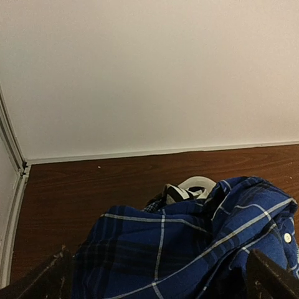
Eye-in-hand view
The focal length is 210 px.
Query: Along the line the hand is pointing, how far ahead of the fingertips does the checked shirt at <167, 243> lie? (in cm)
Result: 8.6 centimetres
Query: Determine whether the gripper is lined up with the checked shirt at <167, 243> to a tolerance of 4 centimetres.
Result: no
